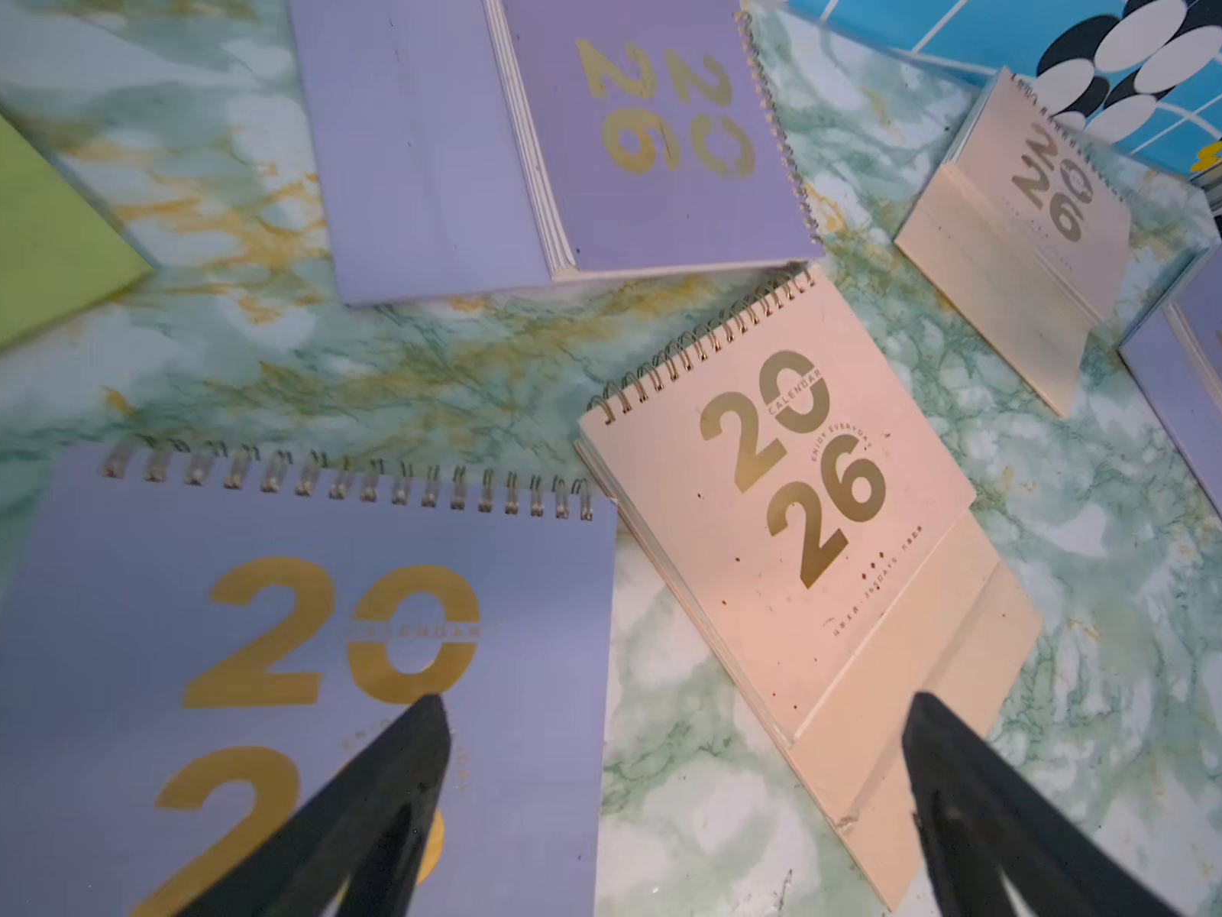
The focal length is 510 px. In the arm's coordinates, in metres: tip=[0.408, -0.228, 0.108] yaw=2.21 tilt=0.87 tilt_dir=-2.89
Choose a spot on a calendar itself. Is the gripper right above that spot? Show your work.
Calendar itself: pixel (247, 600)
Spot straight below the gripper: (560, 673)
Error right in the image ~ -0.092 m
Error up in the image ~ 0.021 m
Image right, in the arm's axes = (cos(yaw), sin(yaw)) = (cos(2.21), sin(2.21)) = (-0.597, 0.803)
Image up, in the arm's axes = (-sin(yaw), cos(yaw)) = (-0.803, -0.597)
Move = error right * image right + error up * image up = -0.092 * (-0.597, 0.803) + 0.021 * (-0.803, -0.597) = (0.038, -0.086) m
Target = tip + move = (0.408, -0.228) + (0.038, -0.086) = (0.446, -0.314) m
Distance to move = sqrt(0.038**2 + (-0.086)**2) = 0.094 m
Lined up (within 0.02 m)? 0.094 >= 0.02, so no
